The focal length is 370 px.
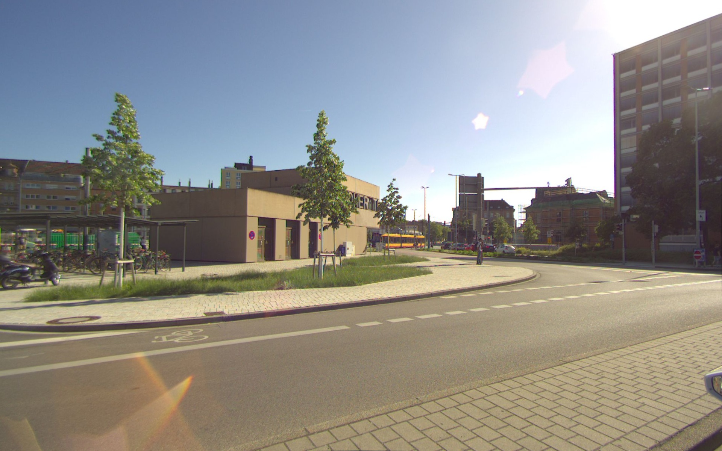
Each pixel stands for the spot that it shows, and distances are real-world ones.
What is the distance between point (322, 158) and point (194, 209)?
14.9m

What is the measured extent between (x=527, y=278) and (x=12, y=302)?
618 inches

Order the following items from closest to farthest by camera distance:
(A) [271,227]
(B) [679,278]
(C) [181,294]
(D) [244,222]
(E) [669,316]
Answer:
(E) [669,316] → (C) [181,294] → (B) [679,278] → (D) [244,222] → (A) [271,227]

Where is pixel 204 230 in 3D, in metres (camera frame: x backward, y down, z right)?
(-24.55, 0.14, -10.54)

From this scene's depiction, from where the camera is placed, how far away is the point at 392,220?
26.4 metres

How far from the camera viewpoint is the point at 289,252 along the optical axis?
27.9m

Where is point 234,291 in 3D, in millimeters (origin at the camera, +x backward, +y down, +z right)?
(-10570, 1721, -3687)

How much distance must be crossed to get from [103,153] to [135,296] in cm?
451

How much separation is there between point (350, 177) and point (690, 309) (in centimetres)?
3104

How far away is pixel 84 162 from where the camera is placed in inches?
437

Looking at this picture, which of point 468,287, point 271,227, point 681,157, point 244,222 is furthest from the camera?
point 681,157

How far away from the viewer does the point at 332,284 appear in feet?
38.5

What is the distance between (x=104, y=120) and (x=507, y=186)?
2410 cm

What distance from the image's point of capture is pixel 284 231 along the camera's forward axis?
27.5 m

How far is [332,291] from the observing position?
1001 centimetres

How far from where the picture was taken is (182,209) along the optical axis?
25.5m

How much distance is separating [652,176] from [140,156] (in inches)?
2066

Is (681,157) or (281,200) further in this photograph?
(681,157)

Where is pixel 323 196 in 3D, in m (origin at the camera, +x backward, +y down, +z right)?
(-13.76, -1.14, -1.48)

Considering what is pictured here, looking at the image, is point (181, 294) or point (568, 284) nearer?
point (181, 294)

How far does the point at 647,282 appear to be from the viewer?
12744 millimetres

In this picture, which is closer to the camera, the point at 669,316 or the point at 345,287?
the point at 669,316

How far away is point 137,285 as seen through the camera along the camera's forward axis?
10.9 m
